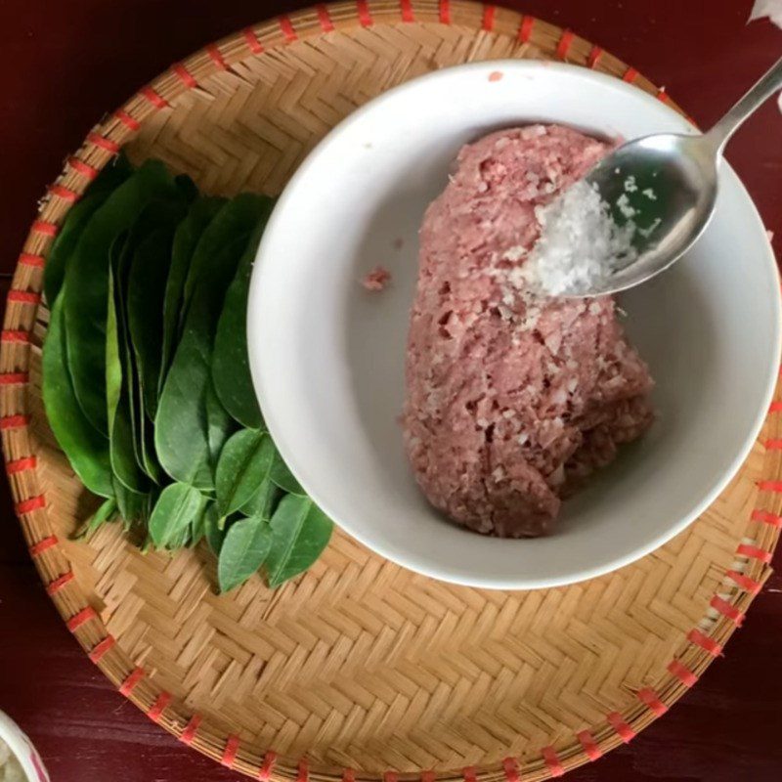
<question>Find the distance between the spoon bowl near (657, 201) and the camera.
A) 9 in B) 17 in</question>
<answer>B</answer>
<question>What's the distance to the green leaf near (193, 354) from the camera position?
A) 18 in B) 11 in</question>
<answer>A</answer>
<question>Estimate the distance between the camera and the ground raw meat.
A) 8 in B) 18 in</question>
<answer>B</answer>
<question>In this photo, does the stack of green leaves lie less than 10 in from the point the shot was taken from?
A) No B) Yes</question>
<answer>A</answer>
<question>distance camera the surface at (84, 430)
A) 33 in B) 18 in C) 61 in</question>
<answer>B</answer>
